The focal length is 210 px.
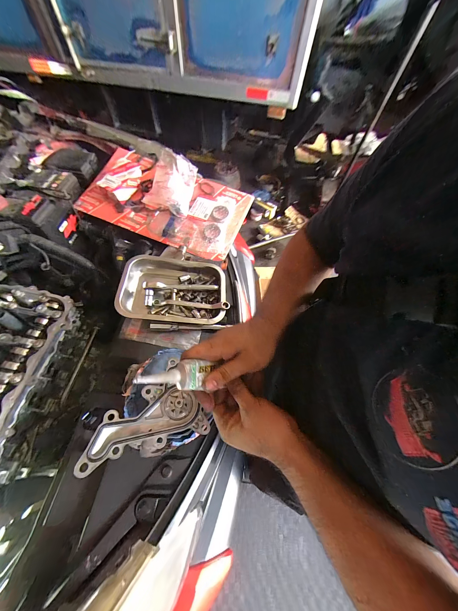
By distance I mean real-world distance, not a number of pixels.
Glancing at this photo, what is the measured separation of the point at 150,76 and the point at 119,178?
4.902 ft

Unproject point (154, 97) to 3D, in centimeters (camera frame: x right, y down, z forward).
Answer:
(-62.2, -172.5, 174.6)

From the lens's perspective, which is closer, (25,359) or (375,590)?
(375,590)

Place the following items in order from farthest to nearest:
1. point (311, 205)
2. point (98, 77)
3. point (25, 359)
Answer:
point (311, 205)
point (98, 77)
point (25, 359)

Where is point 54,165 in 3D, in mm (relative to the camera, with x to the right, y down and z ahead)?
(-612, -491, 739)

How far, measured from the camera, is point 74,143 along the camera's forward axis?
781mm

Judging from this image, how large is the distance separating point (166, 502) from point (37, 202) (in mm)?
804

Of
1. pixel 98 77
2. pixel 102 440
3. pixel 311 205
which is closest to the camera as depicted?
pixel 102 440

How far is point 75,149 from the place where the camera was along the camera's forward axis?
76.0 centimetres

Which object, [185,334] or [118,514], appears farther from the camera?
[185,334]

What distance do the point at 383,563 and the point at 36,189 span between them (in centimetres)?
98.8

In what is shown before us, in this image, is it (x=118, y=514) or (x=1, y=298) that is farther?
(x=1, y=298)

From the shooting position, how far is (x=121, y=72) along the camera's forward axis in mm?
1569

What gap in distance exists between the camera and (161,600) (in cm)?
33.7

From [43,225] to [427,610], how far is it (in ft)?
3.098

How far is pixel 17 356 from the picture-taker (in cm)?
48.9

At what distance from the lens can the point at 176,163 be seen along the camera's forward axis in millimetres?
671

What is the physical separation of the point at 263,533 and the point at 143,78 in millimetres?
2500

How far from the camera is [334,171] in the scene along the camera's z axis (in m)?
2.055

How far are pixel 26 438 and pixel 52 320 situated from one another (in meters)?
0.309

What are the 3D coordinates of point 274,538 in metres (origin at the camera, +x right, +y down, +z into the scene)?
(0.094, 0.483, 0.437)

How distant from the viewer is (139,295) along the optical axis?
0.565m

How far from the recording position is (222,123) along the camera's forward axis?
2169 mm
